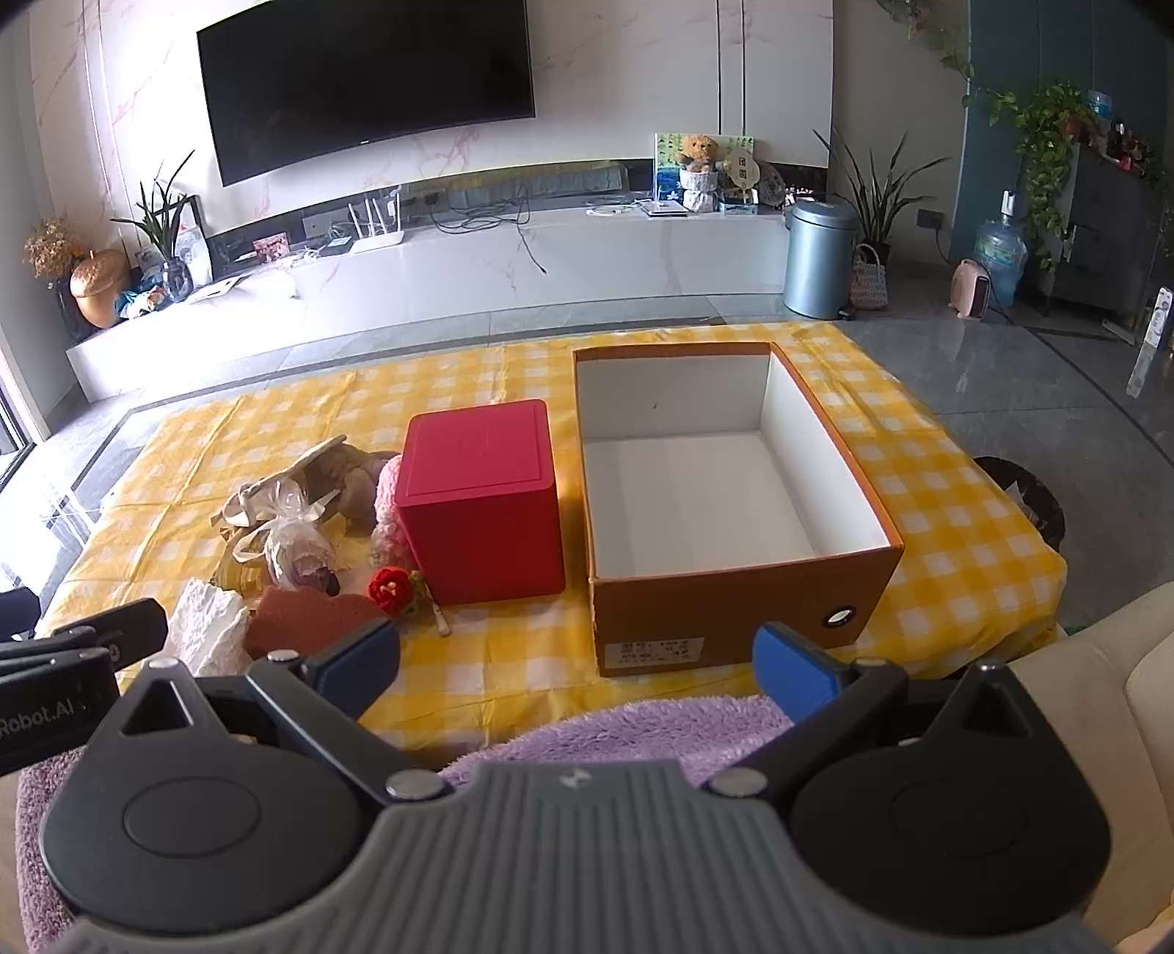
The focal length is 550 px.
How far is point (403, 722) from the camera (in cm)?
37.0
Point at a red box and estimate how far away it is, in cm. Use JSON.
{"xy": [475, 492], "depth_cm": 38.5}
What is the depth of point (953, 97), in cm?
152.3
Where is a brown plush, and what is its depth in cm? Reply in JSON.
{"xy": [698, 150], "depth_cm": 169.6}
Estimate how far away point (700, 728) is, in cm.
28.5
